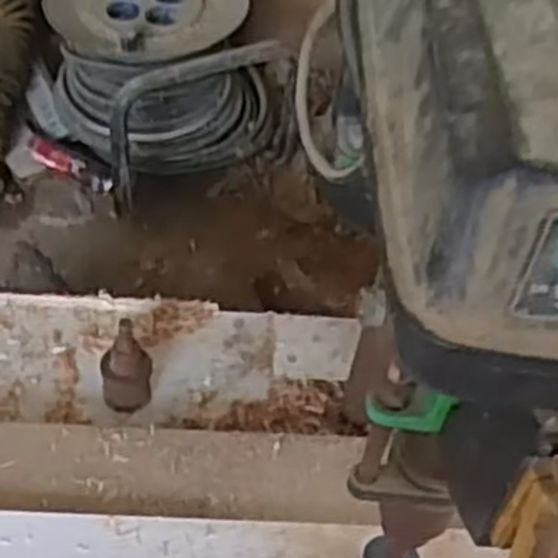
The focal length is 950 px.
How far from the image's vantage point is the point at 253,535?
0.576 m

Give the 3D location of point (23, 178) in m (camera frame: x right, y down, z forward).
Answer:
(-0.297, -0.115, 1.113)

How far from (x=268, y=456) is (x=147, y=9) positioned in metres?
0.619

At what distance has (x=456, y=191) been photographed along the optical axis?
0.966 ft

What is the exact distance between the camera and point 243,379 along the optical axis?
687 mm

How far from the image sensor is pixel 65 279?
3.382 ft

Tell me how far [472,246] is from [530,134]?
3.7 cm

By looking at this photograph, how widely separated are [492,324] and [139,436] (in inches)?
14.68

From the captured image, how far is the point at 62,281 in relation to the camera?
103.0 cm

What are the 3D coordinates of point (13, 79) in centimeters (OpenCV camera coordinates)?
(-30.5, -22.6, 111.3)

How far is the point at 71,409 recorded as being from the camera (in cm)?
65.4

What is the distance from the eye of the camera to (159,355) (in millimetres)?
691

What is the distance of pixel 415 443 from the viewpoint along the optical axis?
1.600 feet

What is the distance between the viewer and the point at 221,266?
1066 mm

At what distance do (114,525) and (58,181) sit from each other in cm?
62.8

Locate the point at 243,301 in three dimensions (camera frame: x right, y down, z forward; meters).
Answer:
(-0.040, 0.026, 1.047)

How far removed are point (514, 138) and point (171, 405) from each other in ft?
1.371

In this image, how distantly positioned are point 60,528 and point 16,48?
0.722 m
